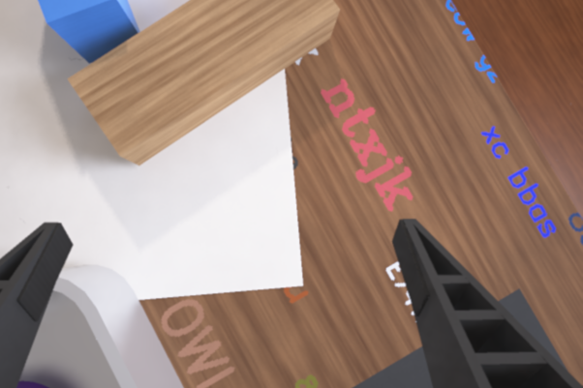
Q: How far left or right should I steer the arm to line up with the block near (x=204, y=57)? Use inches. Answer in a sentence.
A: The left/right gap between the gripper fingers and the block near (x=204, y=57) measures 0.9 inches left.
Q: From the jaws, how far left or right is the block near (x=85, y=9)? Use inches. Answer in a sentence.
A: The TCP must translate sideways to align with the block near (x=85, y=9), by 3.2 inches left.
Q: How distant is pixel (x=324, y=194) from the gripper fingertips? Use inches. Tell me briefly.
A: Straight-line range from the fingertips to pixel (x=324, y=194): 5.4 inches.
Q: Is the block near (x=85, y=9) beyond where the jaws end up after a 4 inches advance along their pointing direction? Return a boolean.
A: True
